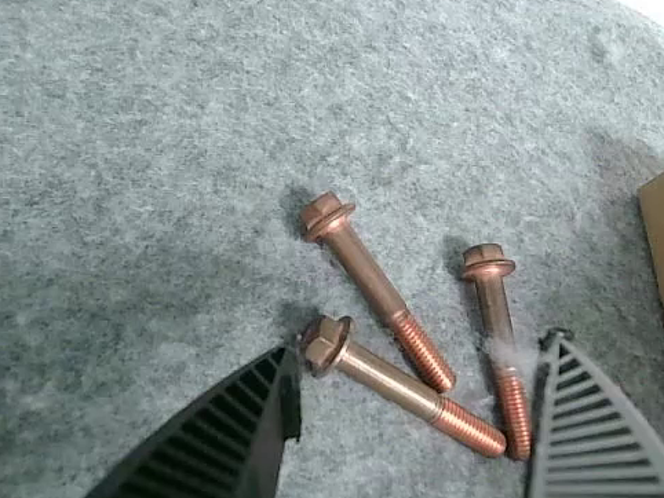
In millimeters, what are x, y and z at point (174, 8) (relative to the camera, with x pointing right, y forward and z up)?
(-63, 253, 96)

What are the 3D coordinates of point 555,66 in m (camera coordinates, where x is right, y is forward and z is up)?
(0.127, 0.356, 0.104)

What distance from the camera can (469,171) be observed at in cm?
27.9

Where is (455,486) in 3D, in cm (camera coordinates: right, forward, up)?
(4.0, 19.9, -7.7)

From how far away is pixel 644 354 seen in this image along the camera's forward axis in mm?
268

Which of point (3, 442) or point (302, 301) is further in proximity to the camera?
point (302, 301)

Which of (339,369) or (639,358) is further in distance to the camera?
(639,358)

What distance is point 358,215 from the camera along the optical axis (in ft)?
0.780

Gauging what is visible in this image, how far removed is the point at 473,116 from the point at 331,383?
163mm

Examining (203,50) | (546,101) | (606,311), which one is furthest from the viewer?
(546,101)

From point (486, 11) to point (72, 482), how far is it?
1.033ft

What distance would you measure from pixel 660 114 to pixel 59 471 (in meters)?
0.377

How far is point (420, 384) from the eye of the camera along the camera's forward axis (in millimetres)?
202

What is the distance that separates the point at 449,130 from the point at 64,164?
16.7cm

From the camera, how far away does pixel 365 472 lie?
188 mm

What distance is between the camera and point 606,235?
0.299 m

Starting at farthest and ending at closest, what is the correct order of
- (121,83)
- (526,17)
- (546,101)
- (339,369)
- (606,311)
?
(526,17) → (546,101) → (606,311) → (121,83) → (339,369)

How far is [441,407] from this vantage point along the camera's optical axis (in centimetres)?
20.2

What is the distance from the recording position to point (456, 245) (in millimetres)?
252

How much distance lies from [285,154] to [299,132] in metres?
0.014

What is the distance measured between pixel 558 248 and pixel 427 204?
0.069 metres

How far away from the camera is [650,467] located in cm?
8.5
